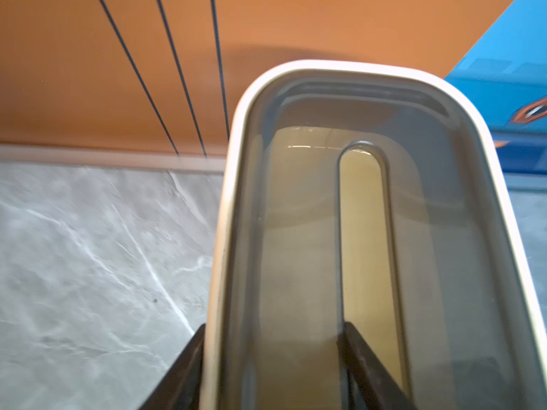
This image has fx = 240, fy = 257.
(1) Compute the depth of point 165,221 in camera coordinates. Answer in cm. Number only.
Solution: 28.4
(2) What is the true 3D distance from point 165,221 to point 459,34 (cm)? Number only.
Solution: 32.3
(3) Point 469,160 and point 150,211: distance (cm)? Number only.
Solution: 29.7
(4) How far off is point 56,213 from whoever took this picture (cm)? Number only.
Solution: 27.5
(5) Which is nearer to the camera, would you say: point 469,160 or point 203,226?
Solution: point 469,160
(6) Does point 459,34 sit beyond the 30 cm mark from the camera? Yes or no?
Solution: No.
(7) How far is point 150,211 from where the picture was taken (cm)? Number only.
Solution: 28.6
